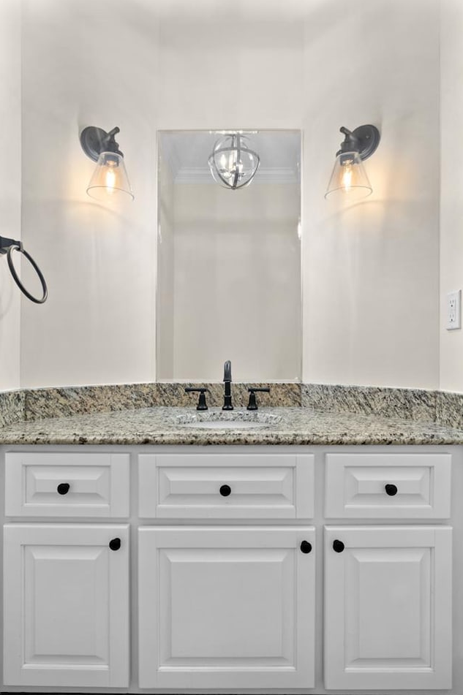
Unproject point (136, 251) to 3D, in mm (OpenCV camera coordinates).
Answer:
(-426, -432, 1874)

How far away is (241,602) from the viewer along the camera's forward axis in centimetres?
121

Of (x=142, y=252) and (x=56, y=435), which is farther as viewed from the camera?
(x=142, y=252)

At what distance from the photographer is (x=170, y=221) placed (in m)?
1.93

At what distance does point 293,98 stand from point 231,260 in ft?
2.58

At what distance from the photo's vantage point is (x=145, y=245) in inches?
74.6

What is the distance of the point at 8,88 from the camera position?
1.54m

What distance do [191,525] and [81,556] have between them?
33cm

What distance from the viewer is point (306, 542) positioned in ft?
3.99

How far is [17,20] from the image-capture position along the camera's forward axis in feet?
5.27

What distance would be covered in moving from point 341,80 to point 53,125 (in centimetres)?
121

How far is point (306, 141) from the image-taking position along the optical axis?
6.24ft

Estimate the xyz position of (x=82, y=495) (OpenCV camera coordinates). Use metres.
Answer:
(-0.44, 0.44, 1.24)

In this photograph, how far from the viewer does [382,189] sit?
167 cm

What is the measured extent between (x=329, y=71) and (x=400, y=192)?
0.68 m

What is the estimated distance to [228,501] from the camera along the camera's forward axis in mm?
1233

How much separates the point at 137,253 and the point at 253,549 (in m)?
1.30

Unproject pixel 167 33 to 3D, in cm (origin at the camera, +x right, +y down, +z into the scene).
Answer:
(-29, -142, 190)

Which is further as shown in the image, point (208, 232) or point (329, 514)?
point (208, 232)

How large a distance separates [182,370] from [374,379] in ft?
2.73
